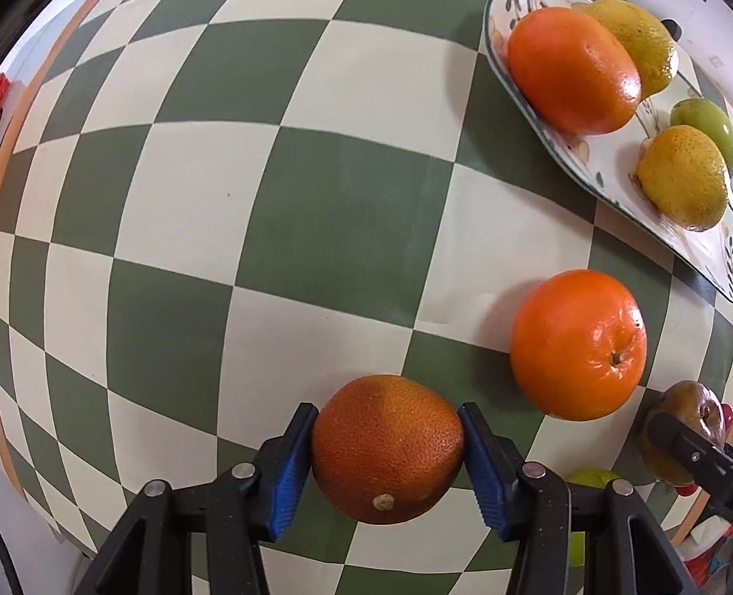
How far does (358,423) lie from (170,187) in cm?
14.5

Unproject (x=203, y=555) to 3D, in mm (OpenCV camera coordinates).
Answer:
(-120, 175, 142)

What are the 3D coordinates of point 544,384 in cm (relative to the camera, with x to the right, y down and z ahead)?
(7.1, 3.4, 10.9)

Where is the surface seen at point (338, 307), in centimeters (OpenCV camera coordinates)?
(-1.2, 0.4, 13.6)

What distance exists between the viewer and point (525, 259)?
13.4 cm

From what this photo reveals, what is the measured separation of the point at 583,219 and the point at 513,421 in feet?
0.369

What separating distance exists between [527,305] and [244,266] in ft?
0.412

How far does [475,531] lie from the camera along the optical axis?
143mm

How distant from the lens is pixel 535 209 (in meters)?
0.133

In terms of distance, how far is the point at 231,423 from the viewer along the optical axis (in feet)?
0.456

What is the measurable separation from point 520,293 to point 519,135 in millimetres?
82

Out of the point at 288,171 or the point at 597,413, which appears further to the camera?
the point at 288,171

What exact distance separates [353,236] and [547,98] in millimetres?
110

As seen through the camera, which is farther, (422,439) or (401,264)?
(401,264)

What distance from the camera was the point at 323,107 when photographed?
0.430 ft

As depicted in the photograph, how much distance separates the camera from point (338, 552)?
0.144 metres

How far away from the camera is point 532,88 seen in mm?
104

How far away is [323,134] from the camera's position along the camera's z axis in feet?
0.433

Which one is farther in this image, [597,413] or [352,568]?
[352,568]

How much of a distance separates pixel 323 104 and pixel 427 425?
0.145 m

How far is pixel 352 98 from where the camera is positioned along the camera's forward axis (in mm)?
131
